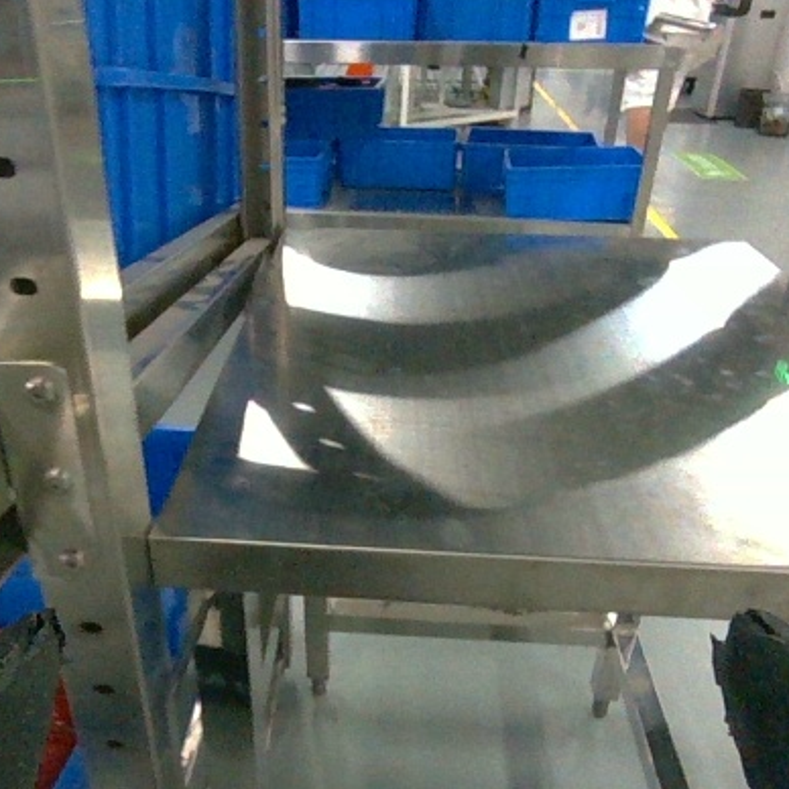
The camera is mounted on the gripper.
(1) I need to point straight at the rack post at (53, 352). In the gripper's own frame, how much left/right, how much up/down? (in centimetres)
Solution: You'd move 12.4 centimeters left and 7.2 centimeters down.
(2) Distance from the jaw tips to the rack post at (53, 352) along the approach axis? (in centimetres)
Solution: Roughly 25.2 centimeters ahead of the tips.
